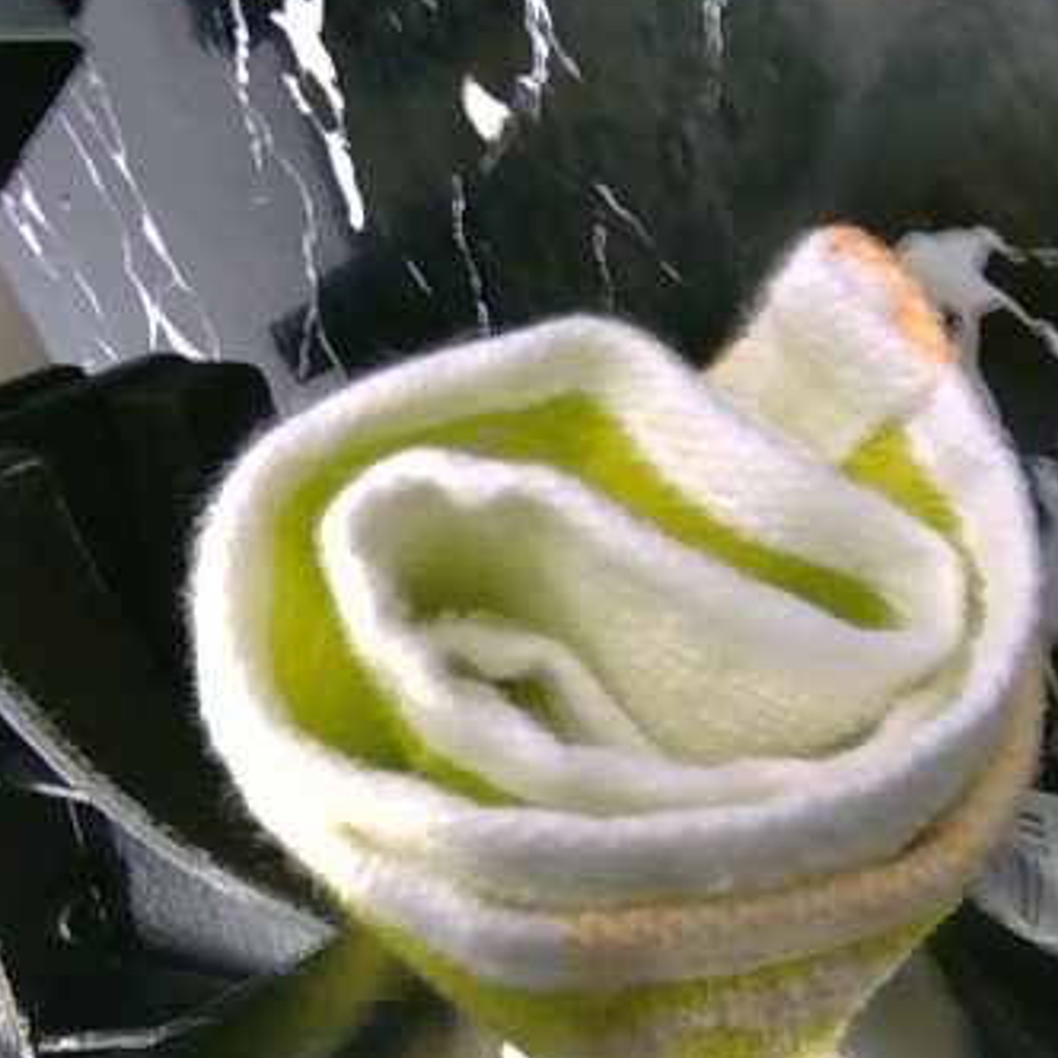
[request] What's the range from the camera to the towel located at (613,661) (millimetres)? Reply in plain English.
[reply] From the viewpoint of this photo, the towel located at (613,661) is 84 mm away.
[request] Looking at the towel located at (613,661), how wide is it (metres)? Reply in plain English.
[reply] In reality, the towel located at (613,661) is 0.06 m wide.
